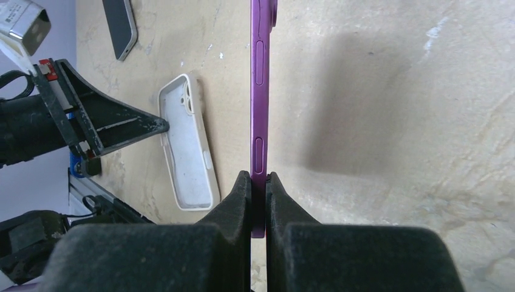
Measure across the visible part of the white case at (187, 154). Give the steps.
Real span ≈ 15.7 cm
Opposite edges: (173, 81), (199, 210)
Span in the image = √((199 − 173)² + (210 − 81)²) = 132 px
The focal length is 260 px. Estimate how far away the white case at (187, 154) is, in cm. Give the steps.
Distance from the camera = focal length × real span ÷ span in the image = 260 × 15.7 ÷ 132 = 30.9 cm
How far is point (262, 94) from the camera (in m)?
0.112
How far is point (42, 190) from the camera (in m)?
0.603
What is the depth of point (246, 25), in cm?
24.6
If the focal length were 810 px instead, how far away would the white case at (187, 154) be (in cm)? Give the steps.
Distance from the camera = focal length × real span ÷ span in the image = 810 × 15.7 ÷ 132 = 96.3 cm
